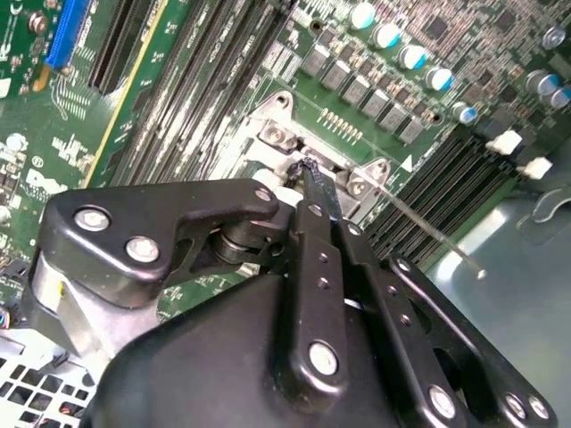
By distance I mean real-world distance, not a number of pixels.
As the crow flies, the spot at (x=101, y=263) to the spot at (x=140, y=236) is 0.010 m.
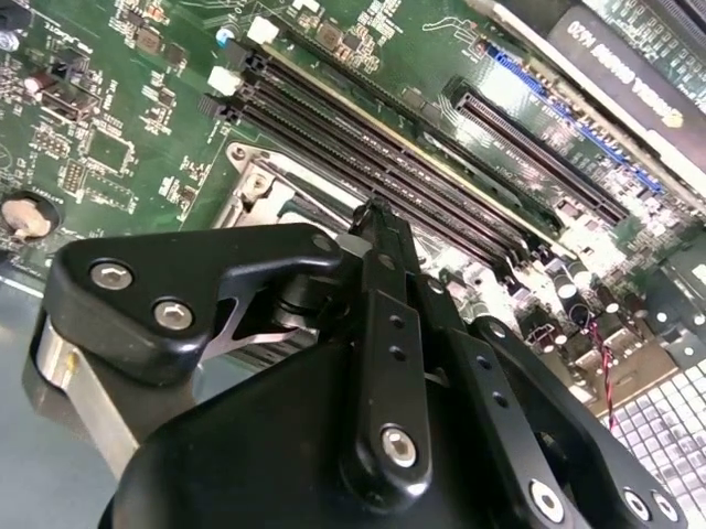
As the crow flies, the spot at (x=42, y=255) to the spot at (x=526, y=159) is 0.228 m.
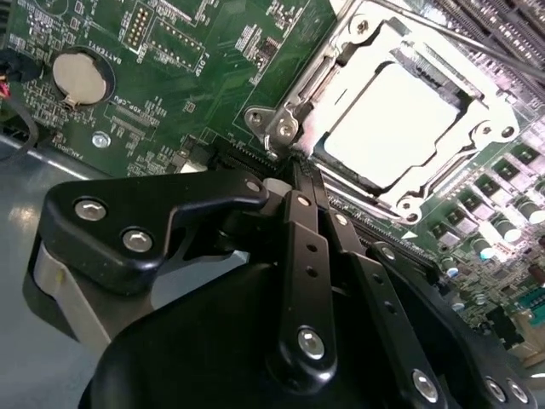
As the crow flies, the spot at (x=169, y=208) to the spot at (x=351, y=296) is 0.054 m.
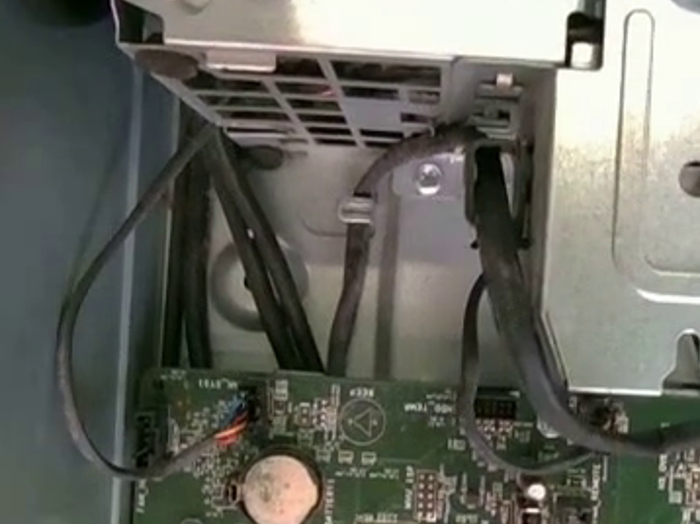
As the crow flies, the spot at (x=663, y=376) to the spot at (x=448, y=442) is 0.092 m.
